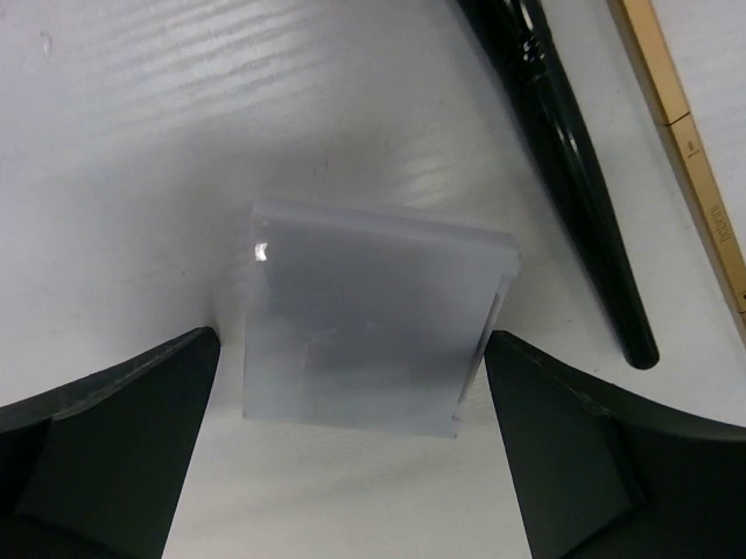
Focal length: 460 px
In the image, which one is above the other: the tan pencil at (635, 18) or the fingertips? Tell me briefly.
The tan pencil at (635, 18) appears above the fingertips in the image.
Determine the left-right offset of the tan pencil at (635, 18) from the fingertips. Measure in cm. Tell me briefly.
Probably 6.7 centimetres to the right.
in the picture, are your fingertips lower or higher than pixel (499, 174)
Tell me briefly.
In the picture, the fingertips appear lower than pixel (499, 174).
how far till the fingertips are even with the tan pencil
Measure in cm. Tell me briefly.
Around 3.3 centimetres forward.
